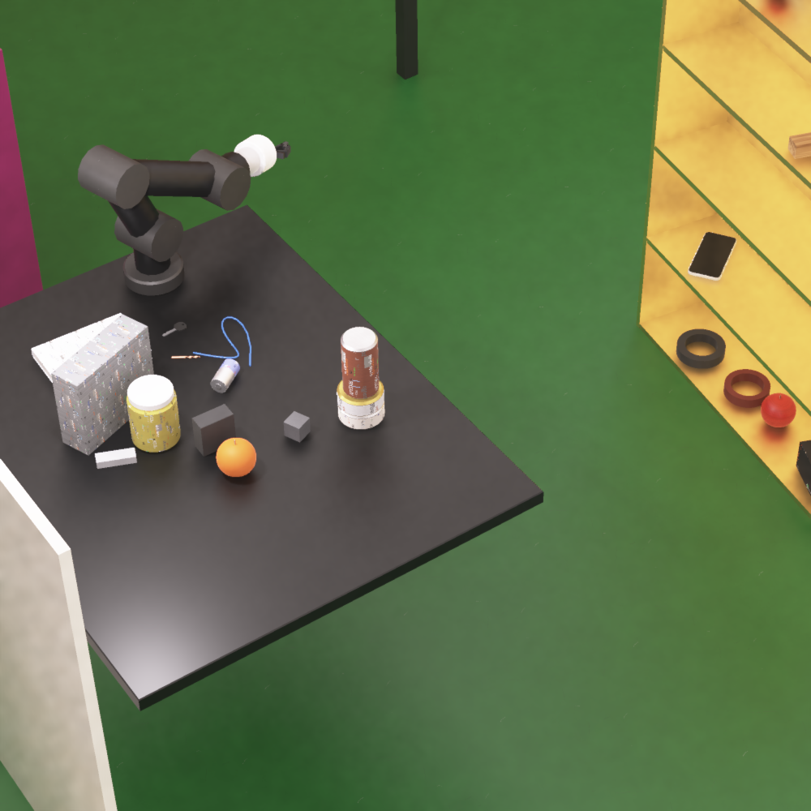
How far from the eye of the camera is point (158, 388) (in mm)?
3760

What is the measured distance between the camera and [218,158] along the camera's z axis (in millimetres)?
4098

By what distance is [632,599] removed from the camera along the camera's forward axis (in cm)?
440.3

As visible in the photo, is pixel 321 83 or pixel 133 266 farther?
pixel 321 83

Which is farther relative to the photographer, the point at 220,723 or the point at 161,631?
the point at 220,723

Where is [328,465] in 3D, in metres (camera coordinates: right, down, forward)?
(-0.137, 0.107, 3.783)

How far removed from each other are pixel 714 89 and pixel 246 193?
3.291ft

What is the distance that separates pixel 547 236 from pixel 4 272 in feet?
4.467

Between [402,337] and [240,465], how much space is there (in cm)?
134.6

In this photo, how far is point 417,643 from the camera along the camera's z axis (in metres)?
4.324

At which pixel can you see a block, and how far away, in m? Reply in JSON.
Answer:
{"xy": [297, 426], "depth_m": 3.807}

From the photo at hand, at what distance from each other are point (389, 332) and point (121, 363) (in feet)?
4.386

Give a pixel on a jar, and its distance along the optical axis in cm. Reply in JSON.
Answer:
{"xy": [153, 414], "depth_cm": 374.1}

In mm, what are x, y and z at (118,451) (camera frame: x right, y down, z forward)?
(-515, 82, 3792)

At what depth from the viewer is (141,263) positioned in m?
4.107

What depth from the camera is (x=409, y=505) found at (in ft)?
12.164

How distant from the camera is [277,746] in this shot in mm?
4137

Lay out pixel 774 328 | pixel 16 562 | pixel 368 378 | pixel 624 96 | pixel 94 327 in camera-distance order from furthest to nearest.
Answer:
pixel 624 96, pixel 774 328, pixel 94 327, pixel 368 378, pixel 16 562

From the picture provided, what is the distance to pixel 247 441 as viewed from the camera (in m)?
3.751
